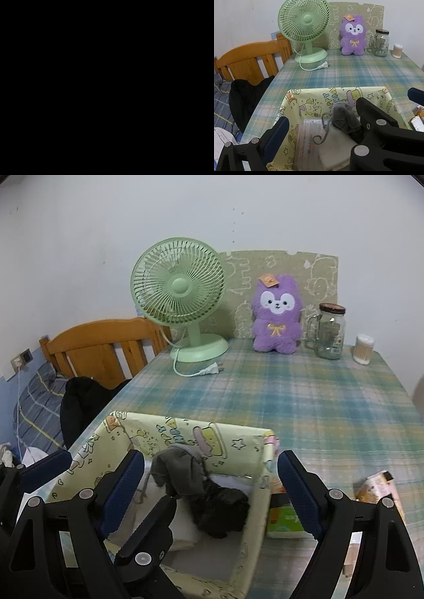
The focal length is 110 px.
* **distance from camera to the patterned board at (374, 14):** 46.6 centimetres
* **the cotton-swab container at (397, 50) depth value:** 45.8 centimetres
* **the grey drawstring garment at (343, 117) distance from the patterned board at (374, 14):** 59.6 centimetres
* **the grey drawstring garment at (343, 117) depth (from camera):** 16.4 centimetres
* **the cotton-swab container at (397, 50) / the spot at (400, 38) distance:** 15.1 centimetres
* **measured depth of the spot at (313, 30):** 40.3 centimetres
* **nearest pick (the spot at (362, 101), the spot at (276, 47)):** the spot at (362, 101)
